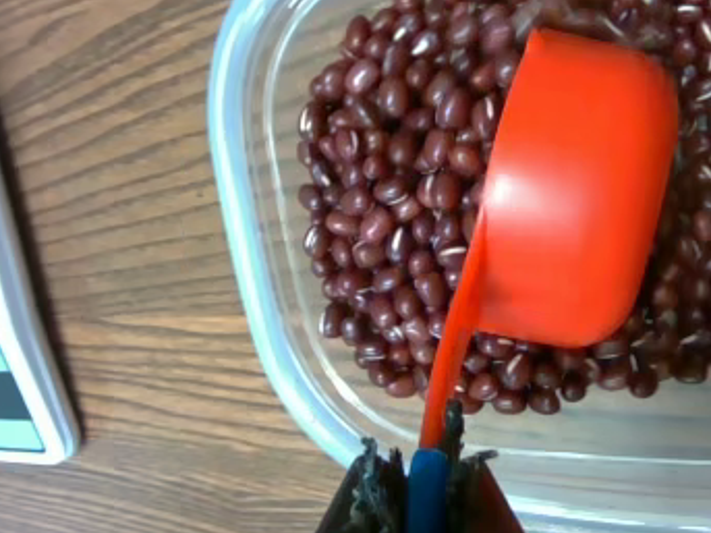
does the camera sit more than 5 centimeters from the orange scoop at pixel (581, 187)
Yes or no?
yes

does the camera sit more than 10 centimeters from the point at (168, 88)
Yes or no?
yes

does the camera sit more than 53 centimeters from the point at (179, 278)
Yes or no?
no

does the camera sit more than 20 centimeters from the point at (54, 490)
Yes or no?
yes

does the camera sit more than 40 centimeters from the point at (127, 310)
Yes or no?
no

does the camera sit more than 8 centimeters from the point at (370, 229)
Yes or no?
yes

